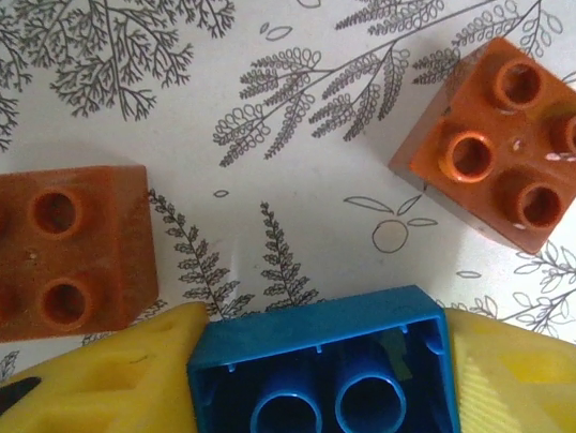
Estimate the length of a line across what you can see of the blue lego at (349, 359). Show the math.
Actual size ≈ 4.8 cm
Edge pixels: (190, 359), (451, 359)
Size in pixels = 451 − 190 = 261 px
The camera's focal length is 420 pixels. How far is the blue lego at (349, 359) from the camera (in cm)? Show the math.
Distance = focal length × actual size ÷ size in pixels = 420 × 4.8 ÷ 261 = 7.7 cm
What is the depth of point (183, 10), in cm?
9.6
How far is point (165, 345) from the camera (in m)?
0.07
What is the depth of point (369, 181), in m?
0.10
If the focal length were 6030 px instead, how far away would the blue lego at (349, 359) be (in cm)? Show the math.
Distance = focal length × actual size ÷ size in pixels = 6030 × 4.8 ÷ 261 = 110.9 cm
